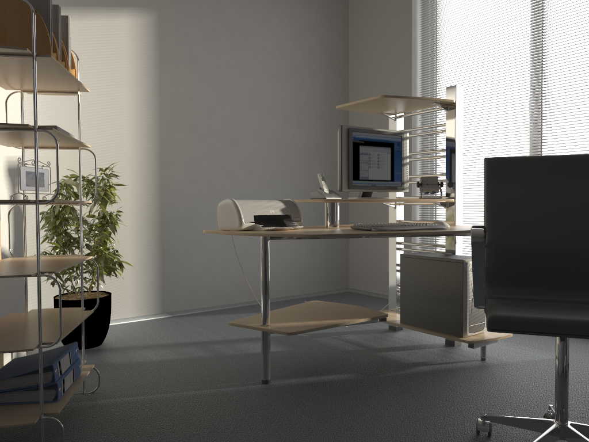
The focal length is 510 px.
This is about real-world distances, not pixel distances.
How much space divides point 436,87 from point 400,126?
1215 mm

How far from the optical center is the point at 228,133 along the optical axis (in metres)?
4.25

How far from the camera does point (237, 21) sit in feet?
14.0

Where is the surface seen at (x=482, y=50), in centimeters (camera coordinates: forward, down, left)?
(394, -132, -145)

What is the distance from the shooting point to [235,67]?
14.0 feet

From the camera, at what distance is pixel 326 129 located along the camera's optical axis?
487 centimetres

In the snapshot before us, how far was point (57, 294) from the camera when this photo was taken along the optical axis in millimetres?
3493

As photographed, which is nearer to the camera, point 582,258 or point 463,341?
point 582,258

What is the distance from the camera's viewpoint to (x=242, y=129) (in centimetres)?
432

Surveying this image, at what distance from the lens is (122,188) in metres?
3.74

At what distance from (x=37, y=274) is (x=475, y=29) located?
372cm

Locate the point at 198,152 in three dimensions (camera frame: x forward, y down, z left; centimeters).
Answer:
(409, -55, 77)

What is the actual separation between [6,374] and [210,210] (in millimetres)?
2379

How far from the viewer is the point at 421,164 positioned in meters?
4.49

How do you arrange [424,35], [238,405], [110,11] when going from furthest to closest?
[424,35], [110,11], [238,405]

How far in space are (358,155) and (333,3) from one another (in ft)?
8.51

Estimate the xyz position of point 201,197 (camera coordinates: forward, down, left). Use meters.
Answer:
(4.11, -0.19, 0.75)

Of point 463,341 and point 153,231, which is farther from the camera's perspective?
point 153,231

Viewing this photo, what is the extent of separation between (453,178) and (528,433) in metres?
1.56

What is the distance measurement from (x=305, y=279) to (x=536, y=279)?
2981 millimetres

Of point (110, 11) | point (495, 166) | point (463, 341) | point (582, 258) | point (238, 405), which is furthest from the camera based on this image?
point (110, 11)

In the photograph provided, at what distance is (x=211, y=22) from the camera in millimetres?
4135

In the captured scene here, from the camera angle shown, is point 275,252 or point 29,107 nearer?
point 29,107
